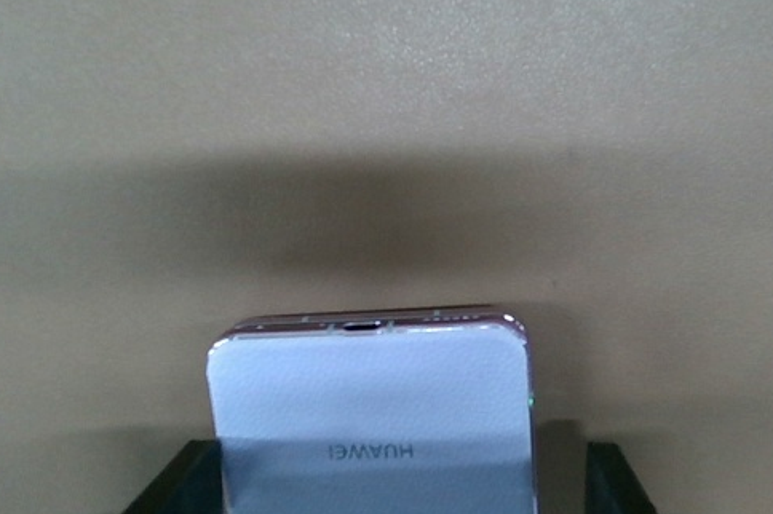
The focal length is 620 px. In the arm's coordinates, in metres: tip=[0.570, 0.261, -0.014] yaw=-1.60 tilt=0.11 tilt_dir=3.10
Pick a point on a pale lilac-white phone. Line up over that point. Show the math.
Pale lilac-white phone: at (372, 430)
Spot straight below the gripper: (405, 456)
Gap right in the picture ~ -0.006 m
Gap up in the picture ~ 0.020 m
Picture right, in the arm's axes = (cos(yaw), sin(yaw)) = (cos(-1.60), sin(-1.60)) = (-0.029, -1.000)
Picture up, in the arm's axes = (-sin(yaw), cos(yaw)) = (1.000, -0.029)
Move = gap right * picture right + gap up * picture up = -0.006 * (-0.029, -1.000) + 0.020 * (1.000, -0.029) = (0.020, 0.005) m
Goal = tip + move = (0.570, 0.261) + (0.020, 0.005) = (0.590, 0.266) m
Length of the move = sqrt(0.020**2 + 0.005**2) = 0.021 m
Lined up already (within 0.02 m)? 0.021 >= 0.02, so no
